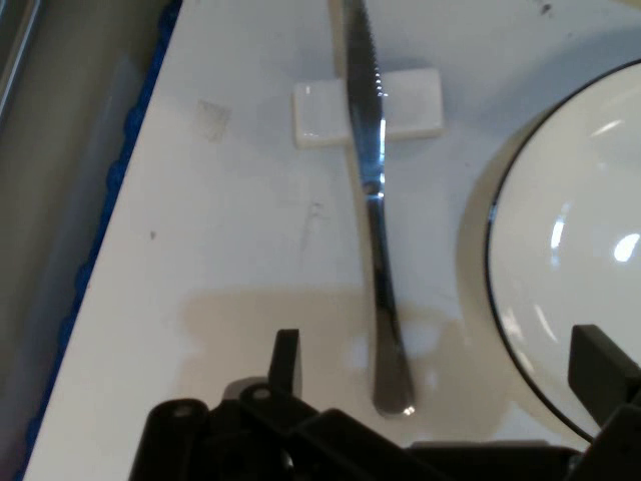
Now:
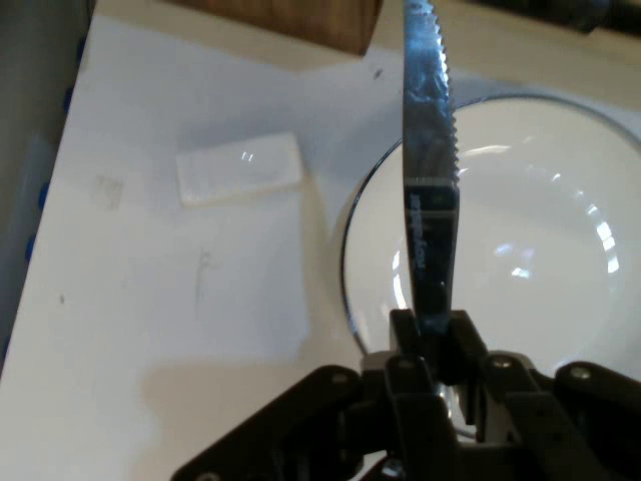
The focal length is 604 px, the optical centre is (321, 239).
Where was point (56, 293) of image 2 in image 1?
[146, 228]
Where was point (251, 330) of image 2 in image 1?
[360, 297]
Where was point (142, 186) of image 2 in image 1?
[251, 118]
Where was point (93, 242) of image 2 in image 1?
[191, 176]
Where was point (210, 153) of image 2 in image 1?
[336, 86]
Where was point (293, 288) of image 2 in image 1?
[415, 255]
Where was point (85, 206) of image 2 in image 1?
[186, 135]
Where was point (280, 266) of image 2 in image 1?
[402, 227]
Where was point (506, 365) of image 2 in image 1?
on the gripper
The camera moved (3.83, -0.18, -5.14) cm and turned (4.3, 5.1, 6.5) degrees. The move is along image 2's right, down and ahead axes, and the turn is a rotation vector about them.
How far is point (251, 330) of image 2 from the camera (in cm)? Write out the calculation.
In image 1: (360, 297)
Lens distortion: small
Corrected for the turn = (360, 297) rotated by (-4.3, -5.1, -6.5) degrees = (315, 341)
Parallax in x = 315 − 251 = 64 px
Pixels from centre = 315 − 321 = -6 px
Depth = (focal length × move right − pixels from centre × move ahead) / parallax = (604 × 3.83 − (-6) × (-5.14)) / 64 = (2313.32 − 30.84) / 64 = 2282.48 / 64 = 35.7 cm
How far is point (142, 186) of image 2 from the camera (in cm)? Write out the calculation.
In image 1: (251, 118)
Lens distortion: small
Corrected for the turn = (251, 118) rotated by (-4.3, -5.1, -6.5) degrees = (186, 175)
Parallax in x = 186 − 142 = 44 px
Pixels from centre = 186 − 321 = -135 px
Depth = (focal length × move right − pixels from centre × move ahead) / parallax = (604 × 3.83 − (-135) × (-5.14)) / 44 = (2313.32 − 693.9) / 44 = 1619.42 / 44 = 36.8 cm
